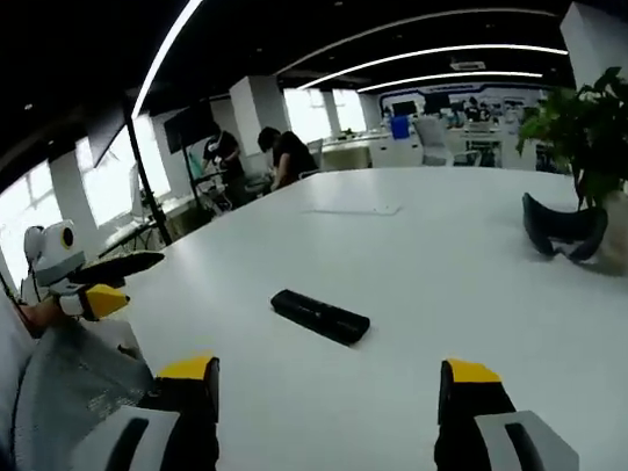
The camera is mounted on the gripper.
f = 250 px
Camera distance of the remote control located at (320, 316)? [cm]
That's 28.6 centimetres.
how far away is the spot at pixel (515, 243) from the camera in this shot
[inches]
Maybe 12.4 inches.
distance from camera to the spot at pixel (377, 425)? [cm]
Looks like 15.3 centimetres.
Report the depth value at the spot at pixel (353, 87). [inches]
The spot at pixel (353, 87) sits about 211.0 inches away.
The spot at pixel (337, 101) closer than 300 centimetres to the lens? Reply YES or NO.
NO.
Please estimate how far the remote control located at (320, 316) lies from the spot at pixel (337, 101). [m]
Approximately 6.040 metres.
